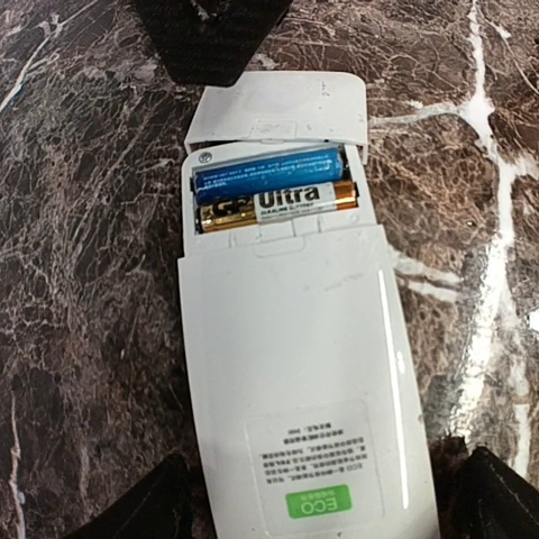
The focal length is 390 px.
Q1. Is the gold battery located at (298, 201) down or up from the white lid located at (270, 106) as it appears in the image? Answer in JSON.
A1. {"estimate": "down"}

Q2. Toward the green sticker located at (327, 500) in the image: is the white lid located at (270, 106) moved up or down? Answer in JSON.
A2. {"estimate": "down"}

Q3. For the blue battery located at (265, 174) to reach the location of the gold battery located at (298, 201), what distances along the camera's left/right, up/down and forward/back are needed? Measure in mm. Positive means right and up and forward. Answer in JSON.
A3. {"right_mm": 9, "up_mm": -8, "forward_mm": -3}

